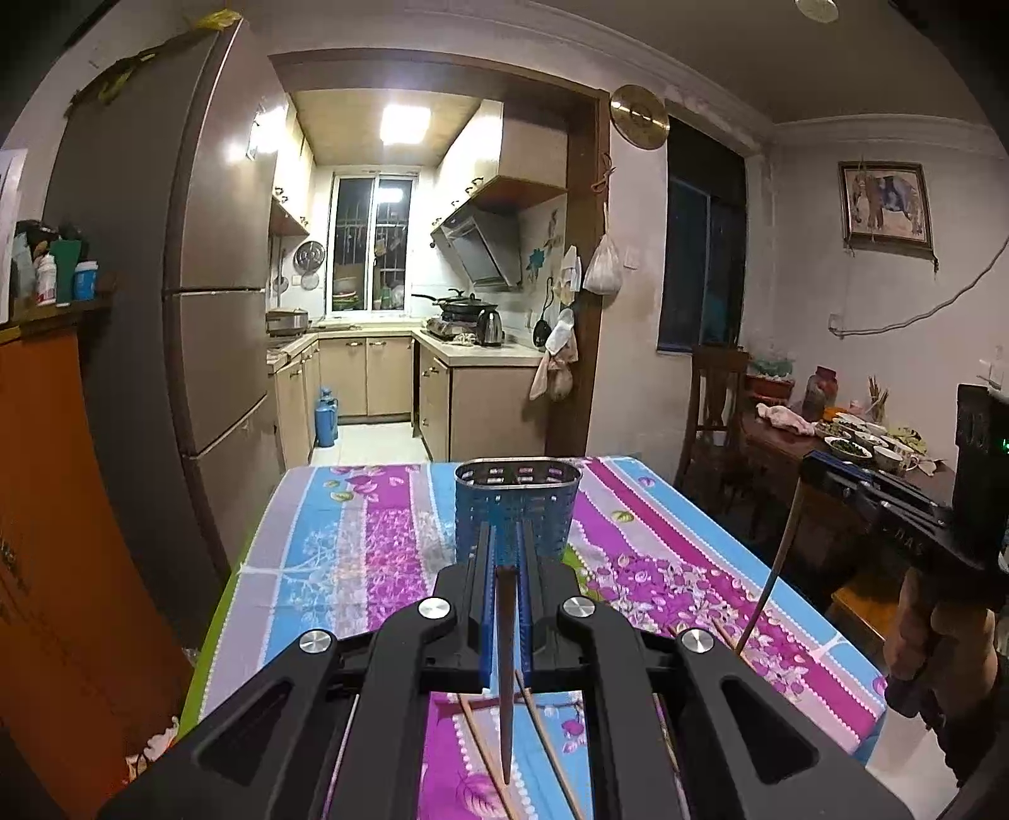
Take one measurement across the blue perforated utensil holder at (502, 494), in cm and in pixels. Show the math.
True span ~ 14.4 cm
Edge pixels: (455, 511), (572, 511)
Span in pixels = 572 - 455 = 117 px
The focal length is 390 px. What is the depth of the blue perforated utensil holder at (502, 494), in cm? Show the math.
Depth = focal length * true span / span in pixels = 390 * 14.4 / 117 = 48.0 cm
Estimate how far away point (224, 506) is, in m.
0.78
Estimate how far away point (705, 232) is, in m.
1.80
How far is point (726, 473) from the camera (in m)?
1.77
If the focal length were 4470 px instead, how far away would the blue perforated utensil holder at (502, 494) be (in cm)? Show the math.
Depth = focal length * true span / span in pixels = 4470 * 14.4 / 117 = 550.2 cm
